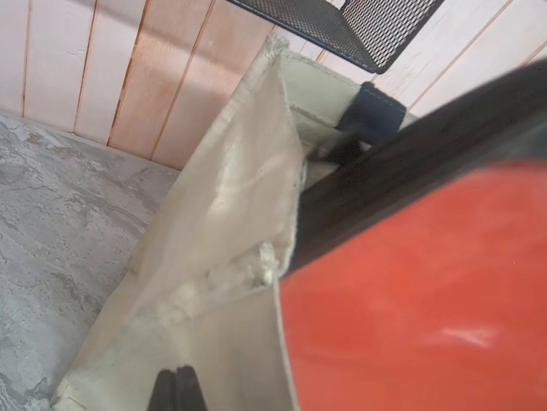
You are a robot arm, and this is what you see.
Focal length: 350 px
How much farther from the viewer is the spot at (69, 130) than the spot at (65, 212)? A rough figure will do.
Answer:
80 mm.
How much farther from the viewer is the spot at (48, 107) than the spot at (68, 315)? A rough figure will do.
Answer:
104 mm.
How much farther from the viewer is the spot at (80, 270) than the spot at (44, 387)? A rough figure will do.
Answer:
66 mm.
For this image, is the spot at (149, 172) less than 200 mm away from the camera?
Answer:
No.
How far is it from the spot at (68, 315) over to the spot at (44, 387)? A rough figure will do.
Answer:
57 mm.
